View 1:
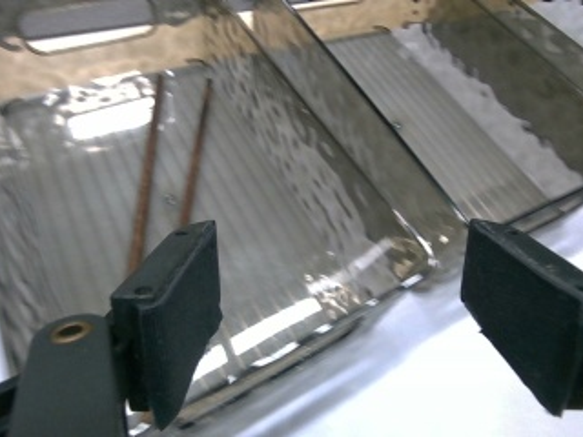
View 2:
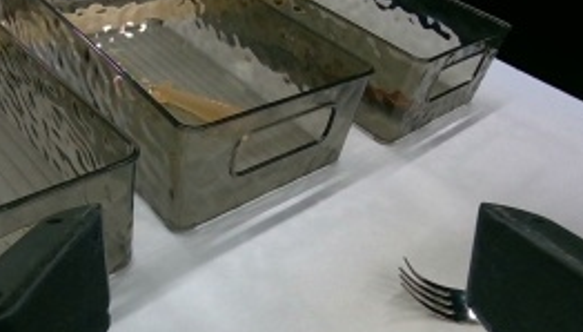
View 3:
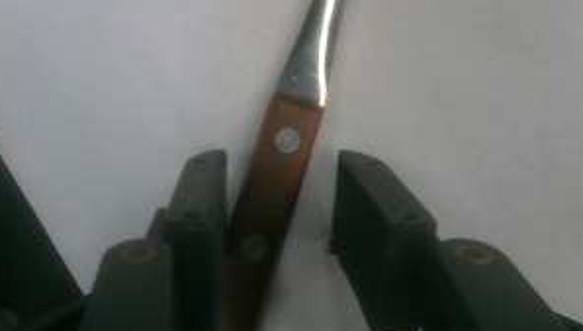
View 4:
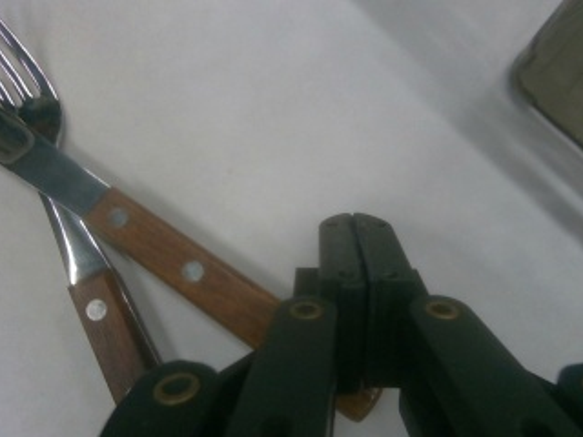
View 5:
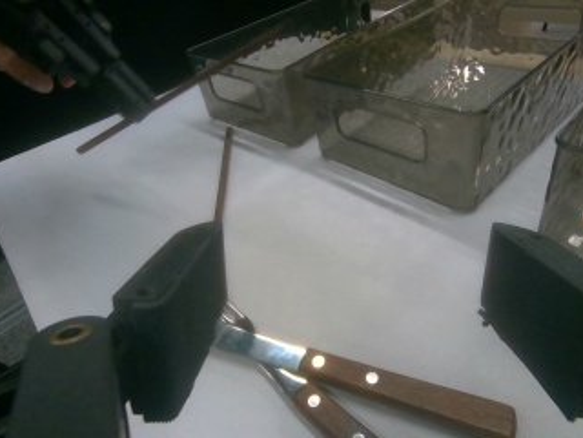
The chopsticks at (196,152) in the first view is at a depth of twenty-seven centimetres.
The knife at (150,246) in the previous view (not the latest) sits twelve centimetres from the camera.
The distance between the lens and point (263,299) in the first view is twenty-two centimetres.
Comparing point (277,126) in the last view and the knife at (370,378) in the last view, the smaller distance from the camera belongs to the knife at (370,378) in the last view.
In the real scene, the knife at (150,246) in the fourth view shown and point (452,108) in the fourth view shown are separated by ten centimetres, point to point.
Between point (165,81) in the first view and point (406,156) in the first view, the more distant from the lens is point (165,81) in the first view.
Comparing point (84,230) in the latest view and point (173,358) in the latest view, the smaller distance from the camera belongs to point (173,358) in the latest view.
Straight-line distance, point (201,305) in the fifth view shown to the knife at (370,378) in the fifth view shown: thirteen centimetres.
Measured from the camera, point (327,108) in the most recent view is thirty-one centimetres away.
